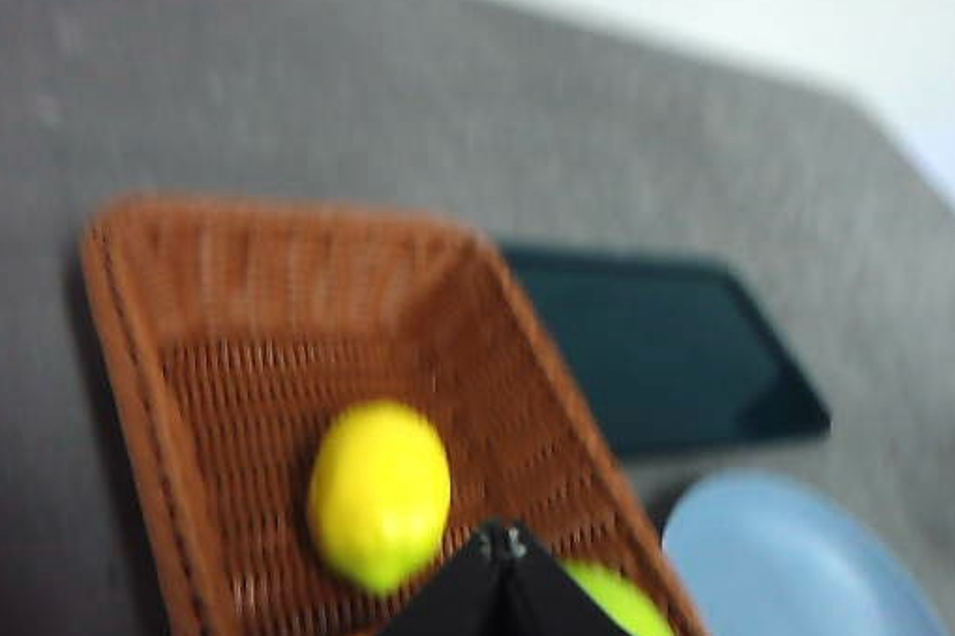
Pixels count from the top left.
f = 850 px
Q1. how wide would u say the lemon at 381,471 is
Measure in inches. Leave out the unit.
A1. 2.1

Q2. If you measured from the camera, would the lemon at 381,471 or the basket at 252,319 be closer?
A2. lemon

